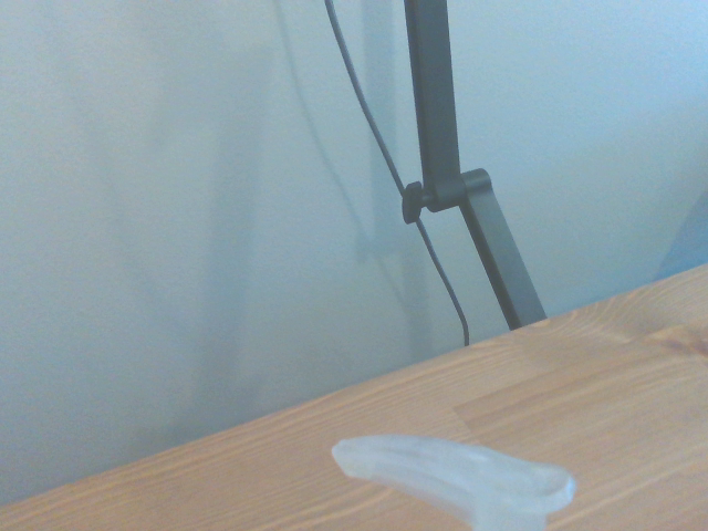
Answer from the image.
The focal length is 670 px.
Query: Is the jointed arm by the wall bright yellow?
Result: No, the jointed arm is dark grey or black.
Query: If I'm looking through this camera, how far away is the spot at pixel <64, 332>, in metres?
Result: 0.659 meters
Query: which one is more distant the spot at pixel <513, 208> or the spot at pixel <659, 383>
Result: the spot at pixel <513, 208>
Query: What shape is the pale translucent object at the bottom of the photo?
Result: It is long and slightly curved, with a rounded end on the right.
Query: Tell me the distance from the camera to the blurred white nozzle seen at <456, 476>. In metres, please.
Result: 0.338 meters
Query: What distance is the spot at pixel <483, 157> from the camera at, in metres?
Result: 0.733 meters
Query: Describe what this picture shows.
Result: A pale, translucent nozzle-like object is in front of a wooden surface, with a dark jointed arm and a cable against a plain light wall behind it.
